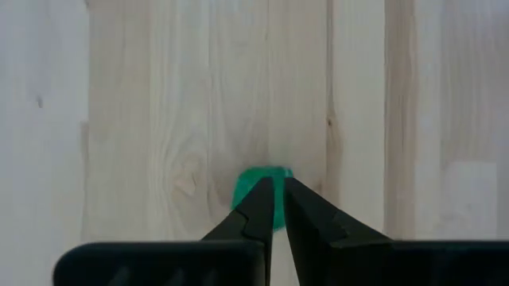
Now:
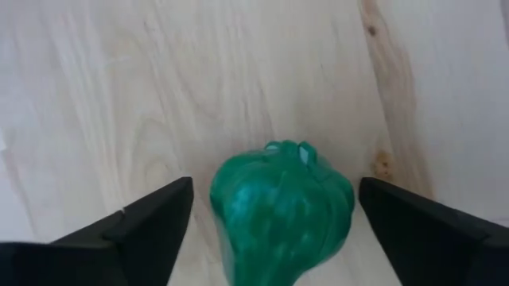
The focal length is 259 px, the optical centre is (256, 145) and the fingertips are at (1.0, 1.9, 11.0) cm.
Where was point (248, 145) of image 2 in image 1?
[252, 161]
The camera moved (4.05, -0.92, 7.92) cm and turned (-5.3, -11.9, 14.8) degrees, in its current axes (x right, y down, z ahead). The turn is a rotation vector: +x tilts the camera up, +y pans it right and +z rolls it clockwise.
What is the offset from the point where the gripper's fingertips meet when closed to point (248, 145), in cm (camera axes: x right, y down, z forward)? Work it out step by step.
Match in image 1: (252, 161)
Lens distortion: small
Without the rotation = (252, 161) rotated by (5.3, 11.9, -14.8) degrees = (307, 131)
Disparity in x = 307 - 248 = 59 px
Pixels from centre = 307 - 256 = 51 px
Depth = (focal length * move right - pixels from centre * move ahead) / disparity = (259 * 4.05 - 51 * 7.92) / 59 = (1048.95 - 403.92) / 59 = 645.03 / 59 = 10.9 cm
Right of the camera = (x - centre x) * depth / focal length = (248 - 256) * 10.9 / 259 = -0.3 cm
Down from the camera = (y - centre y) * depth / focal length = (145 - 145) * 10.9 / 259 = 0.0 cm
Offset = (right, down, depth) - fingertips = (-0.3, 0.0, 10.9) - (1.0, 1.9, 11.0) = (-1.3, -1.9, -0.1) cm
Between the fingers? no
